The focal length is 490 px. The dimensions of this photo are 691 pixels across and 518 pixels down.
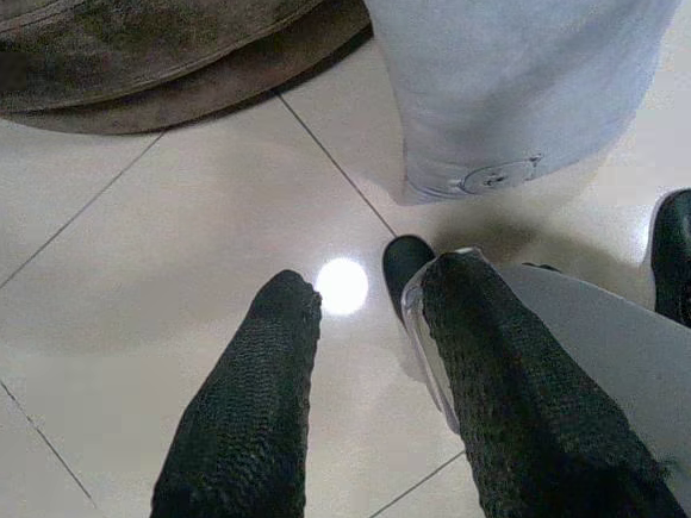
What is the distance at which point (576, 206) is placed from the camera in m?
0.596

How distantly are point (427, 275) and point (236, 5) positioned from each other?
0.304 m

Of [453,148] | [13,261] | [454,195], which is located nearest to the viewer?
[453,148]

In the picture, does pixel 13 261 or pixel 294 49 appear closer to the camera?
pixel 294 49

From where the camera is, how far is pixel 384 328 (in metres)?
0.619

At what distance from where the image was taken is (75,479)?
67.2 cm

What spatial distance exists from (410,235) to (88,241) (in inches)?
17.02

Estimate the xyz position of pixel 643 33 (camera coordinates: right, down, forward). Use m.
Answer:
(0.217, -0.164, 0.353)

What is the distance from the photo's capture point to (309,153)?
612 mm

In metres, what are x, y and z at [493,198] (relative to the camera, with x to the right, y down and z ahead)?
(0.184, -0.076, 0.603)

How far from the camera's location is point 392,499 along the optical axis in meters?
0.629

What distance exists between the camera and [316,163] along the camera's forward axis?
61.3cm

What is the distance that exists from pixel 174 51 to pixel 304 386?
355 mm

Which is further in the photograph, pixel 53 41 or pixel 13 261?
pixel 13 261

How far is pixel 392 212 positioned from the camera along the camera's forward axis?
24.01 inches

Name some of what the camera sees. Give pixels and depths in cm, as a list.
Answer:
- pillow [521,85]: 35.4 cm

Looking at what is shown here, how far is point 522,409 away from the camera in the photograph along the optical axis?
0.063m

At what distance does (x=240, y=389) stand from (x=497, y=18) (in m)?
0.298
